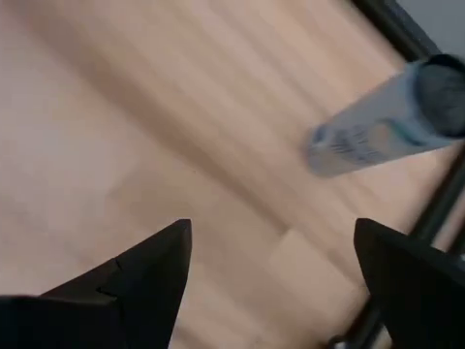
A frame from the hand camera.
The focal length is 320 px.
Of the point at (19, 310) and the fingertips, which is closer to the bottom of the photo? The point at (19, 310).
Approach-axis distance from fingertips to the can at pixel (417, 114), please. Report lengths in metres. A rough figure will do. 0.09 metres.
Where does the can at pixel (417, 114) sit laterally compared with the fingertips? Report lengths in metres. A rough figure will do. 0.09 metres to the right.
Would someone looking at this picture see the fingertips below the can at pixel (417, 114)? Yes.
